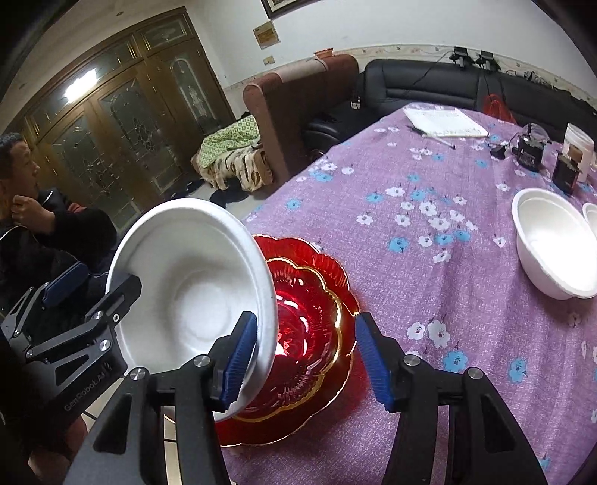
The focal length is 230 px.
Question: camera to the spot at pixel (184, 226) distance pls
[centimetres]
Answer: 13.3 cm

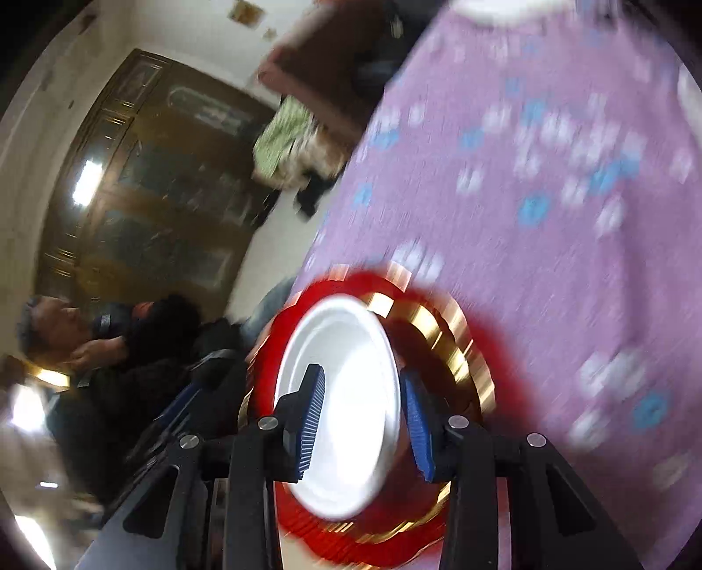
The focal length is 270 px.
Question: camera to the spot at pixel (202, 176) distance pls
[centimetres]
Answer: 231.7 cm

